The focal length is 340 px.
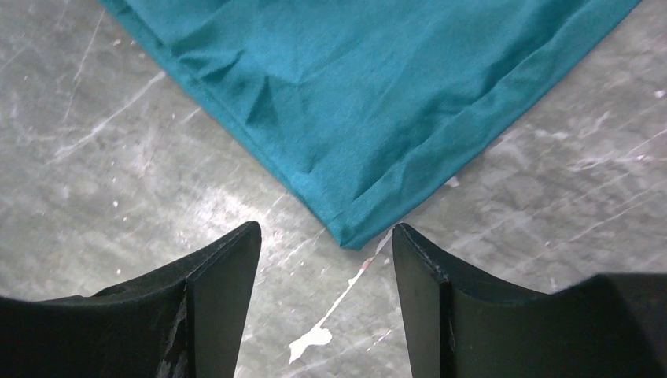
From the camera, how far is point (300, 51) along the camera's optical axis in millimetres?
196

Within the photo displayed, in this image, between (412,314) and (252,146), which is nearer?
(412,314)

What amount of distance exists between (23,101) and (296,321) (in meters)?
0.221

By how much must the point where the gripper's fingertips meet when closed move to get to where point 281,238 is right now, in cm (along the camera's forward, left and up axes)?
(6.1, 3.0, -1.3)

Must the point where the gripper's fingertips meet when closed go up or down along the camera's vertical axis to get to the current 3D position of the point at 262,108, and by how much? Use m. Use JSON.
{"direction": "up", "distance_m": 0.064}

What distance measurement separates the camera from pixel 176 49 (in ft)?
0.635

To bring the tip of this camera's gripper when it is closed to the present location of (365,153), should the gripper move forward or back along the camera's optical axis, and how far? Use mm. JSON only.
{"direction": "forward", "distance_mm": 48}

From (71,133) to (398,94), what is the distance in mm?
205

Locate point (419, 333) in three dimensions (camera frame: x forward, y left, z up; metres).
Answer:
(0.098, -0.023, -0.042)

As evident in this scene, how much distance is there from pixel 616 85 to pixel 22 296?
1.285 ft

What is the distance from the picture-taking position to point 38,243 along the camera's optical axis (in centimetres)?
22.3

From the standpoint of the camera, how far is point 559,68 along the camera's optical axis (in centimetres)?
18.2

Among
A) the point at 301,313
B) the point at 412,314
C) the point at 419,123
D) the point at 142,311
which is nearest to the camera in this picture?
the point at 142,311

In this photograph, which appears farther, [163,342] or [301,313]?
[301,313]

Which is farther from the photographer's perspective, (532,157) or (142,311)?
(532,157)

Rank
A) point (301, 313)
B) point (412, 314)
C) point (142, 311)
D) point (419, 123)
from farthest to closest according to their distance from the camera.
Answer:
1. point (301, 313)
2. point (419, 123)
3. point (412, 314)
4. point (142, 311)

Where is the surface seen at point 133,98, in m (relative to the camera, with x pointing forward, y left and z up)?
(0.208, 0.127, 0.055)

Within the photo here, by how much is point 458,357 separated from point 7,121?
11.33 inches

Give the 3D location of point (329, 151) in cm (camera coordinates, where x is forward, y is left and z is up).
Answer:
(19.8, 0.6, 2.1)

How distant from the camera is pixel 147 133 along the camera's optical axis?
0.209m

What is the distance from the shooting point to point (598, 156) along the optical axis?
0.192 m

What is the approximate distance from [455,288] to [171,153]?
0.192m

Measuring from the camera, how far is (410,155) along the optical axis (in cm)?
18.7

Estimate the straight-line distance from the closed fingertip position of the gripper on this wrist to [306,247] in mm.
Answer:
65

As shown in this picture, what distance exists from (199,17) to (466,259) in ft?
0.694

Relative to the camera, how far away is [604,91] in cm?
18.8

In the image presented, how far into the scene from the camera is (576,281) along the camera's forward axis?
200 mm
